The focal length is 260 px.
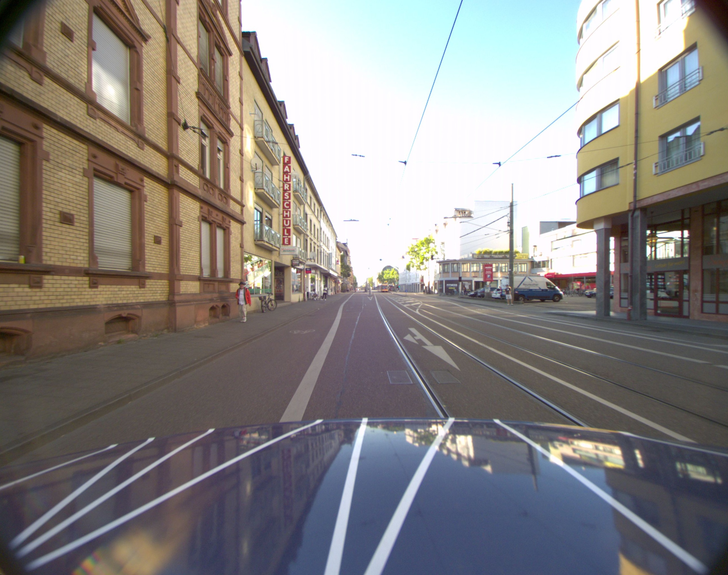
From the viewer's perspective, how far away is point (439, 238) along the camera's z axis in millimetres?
62532

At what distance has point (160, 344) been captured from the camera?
692 cm

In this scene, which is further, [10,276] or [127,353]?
[127,353]

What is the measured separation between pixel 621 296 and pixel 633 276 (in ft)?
15.1

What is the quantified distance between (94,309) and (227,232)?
6.08m

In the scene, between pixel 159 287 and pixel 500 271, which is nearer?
pixel 159 287

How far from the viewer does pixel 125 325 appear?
21.4ft

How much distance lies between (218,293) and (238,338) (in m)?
3.29

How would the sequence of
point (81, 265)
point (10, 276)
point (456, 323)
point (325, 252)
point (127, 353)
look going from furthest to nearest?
1. point (325, 252)
2. point (456, 323)
3. point (127, 353)
4. point (81, 265)
5. point (10, 276)

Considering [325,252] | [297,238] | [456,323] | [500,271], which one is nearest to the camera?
[456,323]

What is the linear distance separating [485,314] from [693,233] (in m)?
9.33

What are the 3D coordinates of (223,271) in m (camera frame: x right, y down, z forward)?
(-6.10, -0.80, 10.99)

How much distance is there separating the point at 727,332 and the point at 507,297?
14.0 m

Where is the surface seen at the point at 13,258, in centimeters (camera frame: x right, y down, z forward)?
(-611, -56, 445)

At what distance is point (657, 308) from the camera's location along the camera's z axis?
42.7 ft

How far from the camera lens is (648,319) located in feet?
39.1

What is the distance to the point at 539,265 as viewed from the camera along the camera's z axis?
47.2m

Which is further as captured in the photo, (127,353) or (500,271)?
(500,271)

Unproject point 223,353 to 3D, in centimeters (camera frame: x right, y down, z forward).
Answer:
(-360, 160, 647)

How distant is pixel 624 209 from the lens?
11718mm

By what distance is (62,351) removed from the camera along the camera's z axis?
495 centimetres

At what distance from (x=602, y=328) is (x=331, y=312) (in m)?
13.8

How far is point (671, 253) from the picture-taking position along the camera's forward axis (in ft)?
41.8
